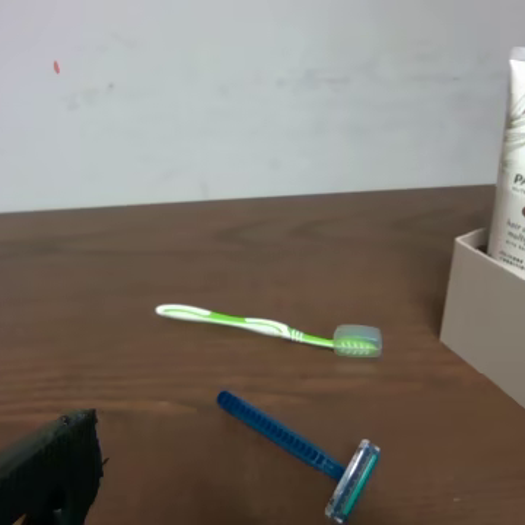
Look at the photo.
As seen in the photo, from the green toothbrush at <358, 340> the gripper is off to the left.
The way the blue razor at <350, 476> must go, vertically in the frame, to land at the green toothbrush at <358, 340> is up.
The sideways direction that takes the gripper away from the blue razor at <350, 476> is left.
